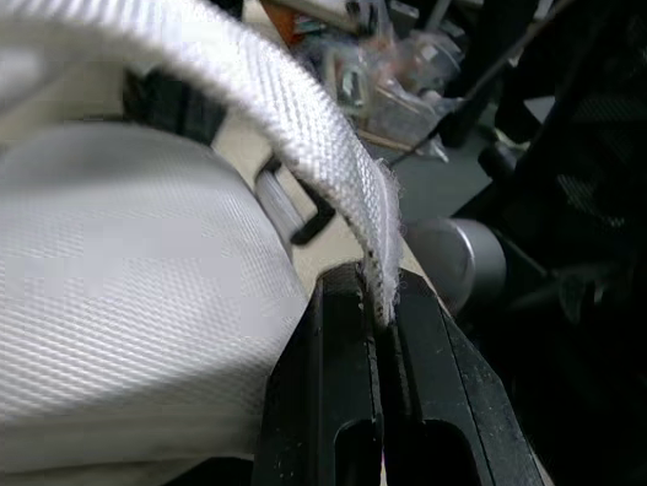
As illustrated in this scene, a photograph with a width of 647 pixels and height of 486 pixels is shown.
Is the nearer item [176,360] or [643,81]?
[176,360]

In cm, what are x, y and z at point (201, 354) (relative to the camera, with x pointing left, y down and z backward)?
(1.8, 1.7, -7.1)

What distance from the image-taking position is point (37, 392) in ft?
0.203

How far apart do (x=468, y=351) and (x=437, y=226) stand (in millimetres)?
347

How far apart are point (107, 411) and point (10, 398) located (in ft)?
0.039

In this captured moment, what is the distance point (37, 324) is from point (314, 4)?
0.135m

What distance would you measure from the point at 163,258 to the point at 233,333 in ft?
0.060

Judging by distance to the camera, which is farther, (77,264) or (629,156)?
(629,156)

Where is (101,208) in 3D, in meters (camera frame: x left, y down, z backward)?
(0.042, -0.007, -0.091)

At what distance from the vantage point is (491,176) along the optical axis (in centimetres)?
62.3

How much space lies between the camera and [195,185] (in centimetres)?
10.9

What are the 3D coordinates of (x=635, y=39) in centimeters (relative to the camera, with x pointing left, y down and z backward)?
(-28.2, -18.4, -42.7)

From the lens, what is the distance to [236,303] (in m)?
0.081

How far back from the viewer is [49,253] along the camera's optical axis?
0.076 meters

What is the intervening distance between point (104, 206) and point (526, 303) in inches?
14.74

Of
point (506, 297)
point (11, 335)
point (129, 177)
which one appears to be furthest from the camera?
point (506, 297)

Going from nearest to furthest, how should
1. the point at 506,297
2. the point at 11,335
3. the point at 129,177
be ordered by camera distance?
the point at 11,335 → the point at 129,177 → the point at 506,297

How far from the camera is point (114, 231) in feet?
0.274

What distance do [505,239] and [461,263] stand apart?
6.1 cm

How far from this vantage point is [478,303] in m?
0.400

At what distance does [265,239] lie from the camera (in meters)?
0.107

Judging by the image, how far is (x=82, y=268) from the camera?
0.075m

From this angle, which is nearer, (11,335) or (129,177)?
(11,335)
